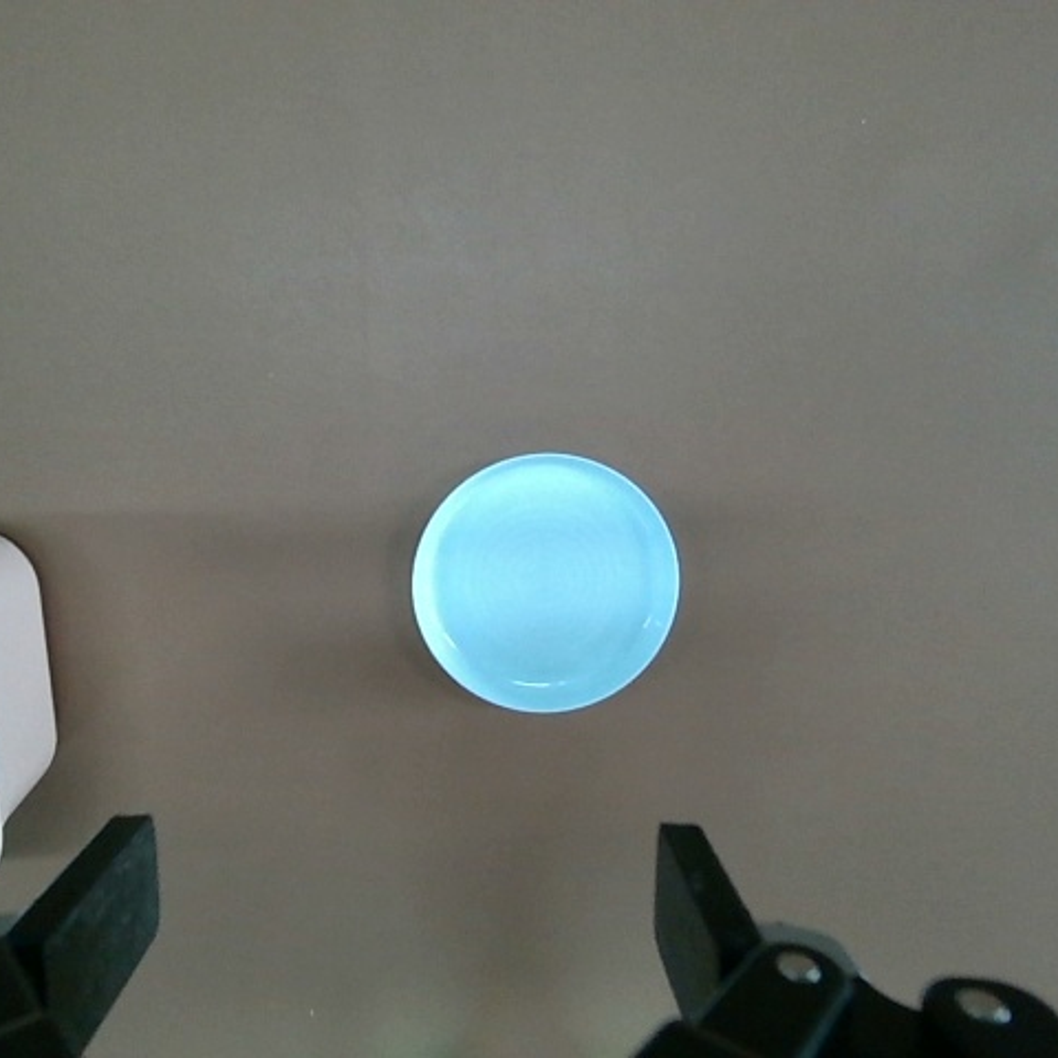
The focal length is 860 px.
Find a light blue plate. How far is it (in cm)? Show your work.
Location: (545, 578)
Endpoints: (413, 583), (677, 583)
Span in pixels = 677 - 413 = 264 px
Actual span ≈ 18.5 cm
Depth = focal length * actual span / span in pixels = 860 * 18.5 / 264 = 60.3 cm
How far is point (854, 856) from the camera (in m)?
0.65
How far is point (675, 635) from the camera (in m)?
0.62
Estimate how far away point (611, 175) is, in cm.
56.6
